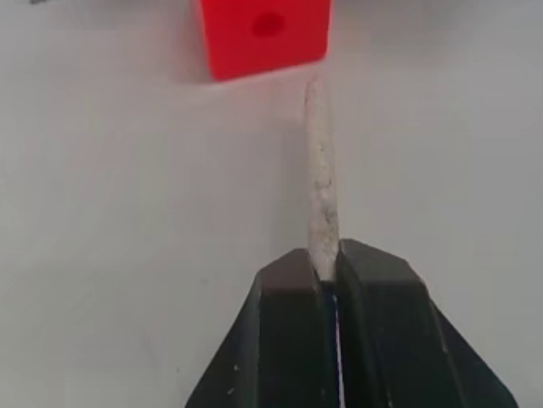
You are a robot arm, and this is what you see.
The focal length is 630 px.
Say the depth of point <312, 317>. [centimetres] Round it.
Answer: Point <312, 317> sits about 7 centimetres away.
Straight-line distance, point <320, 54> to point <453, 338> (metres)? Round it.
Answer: Straight line: 0.09 metres.
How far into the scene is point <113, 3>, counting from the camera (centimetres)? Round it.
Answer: That's 16 centimetres.
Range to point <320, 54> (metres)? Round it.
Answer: Maybe 0.15 metres.
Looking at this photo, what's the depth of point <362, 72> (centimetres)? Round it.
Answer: It's roughly 15 centimetres from the lens.
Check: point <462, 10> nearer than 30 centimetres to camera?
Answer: yes
